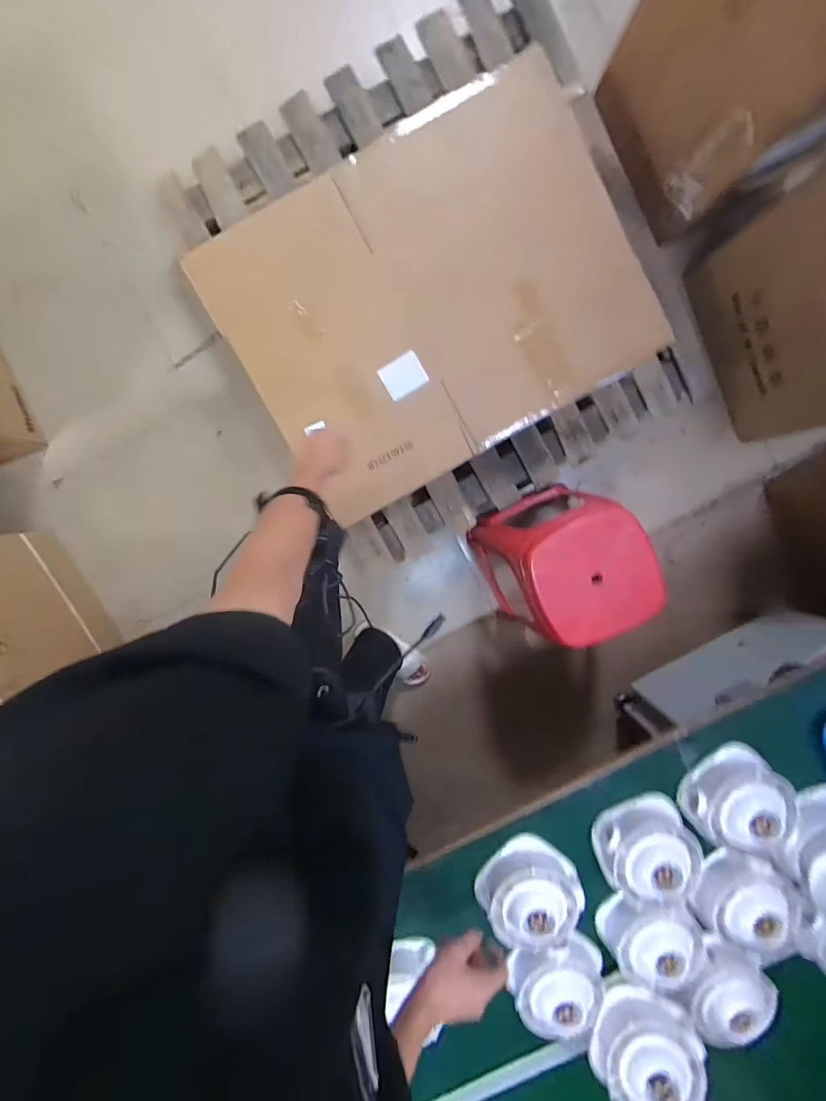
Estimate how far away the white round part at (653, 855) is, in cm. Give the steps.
Edge pixels: (649, 793), (649, 904)
Actual size: about 16.5 cm
Apparent size = 904 - 793 = 111 px
Focal length: about 430 px
Distance = focal length * actual size / apparent size = 430 * 16.5 / 111 = 63.9 cm
